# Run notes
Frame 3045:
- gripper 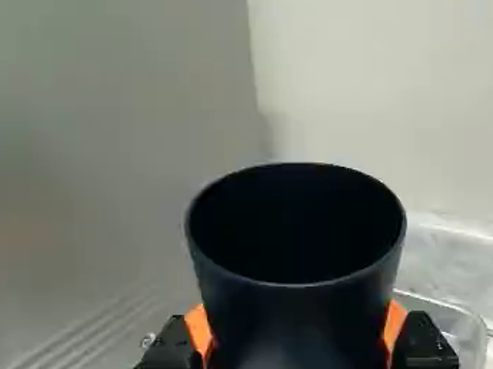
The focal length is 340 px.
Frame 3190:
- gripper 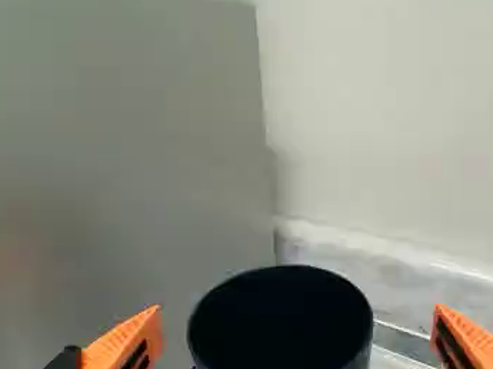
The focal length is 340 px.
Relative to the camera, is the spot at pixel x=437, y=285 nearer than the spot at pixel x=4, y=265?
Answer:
no
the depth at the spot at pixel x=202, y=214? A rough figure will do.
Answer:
11 inches
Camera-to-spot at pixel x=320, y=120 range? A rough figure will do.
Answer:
15 inches
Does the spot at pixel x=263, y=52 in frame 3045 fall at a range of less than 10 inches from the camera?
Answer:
no
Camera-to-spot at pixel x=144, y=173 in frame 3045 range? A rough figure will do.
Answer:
10 inches
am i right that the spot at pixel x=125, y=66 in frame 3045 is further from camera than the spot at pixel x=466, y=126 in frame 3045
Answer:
no
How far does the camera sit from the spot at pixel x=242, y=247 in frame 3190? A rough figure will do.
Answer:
13 inches
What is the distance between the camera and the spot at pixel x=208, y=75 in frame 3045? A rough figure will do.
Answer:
11 inches
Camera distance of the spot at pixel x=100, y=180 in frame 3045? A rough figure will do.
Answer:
9 inches
